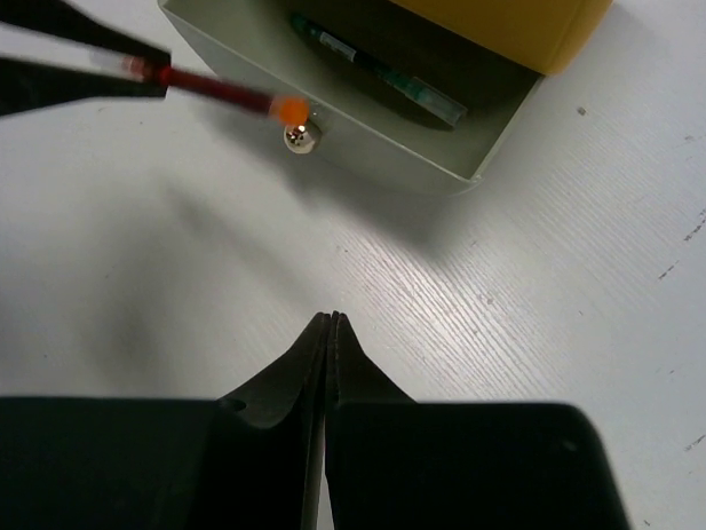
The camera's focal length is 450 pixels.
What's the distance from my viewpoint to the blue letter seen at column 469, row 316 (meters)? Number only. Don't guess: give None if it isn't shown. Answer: None
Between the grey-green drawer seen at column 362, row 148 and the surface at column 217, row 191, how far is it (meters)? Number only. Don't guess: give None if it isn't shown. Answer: 0.130
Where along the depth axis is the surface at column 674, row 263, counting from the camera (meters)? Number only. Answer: 0.290
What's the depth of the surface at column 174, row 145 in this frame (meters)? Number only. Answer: 0.351
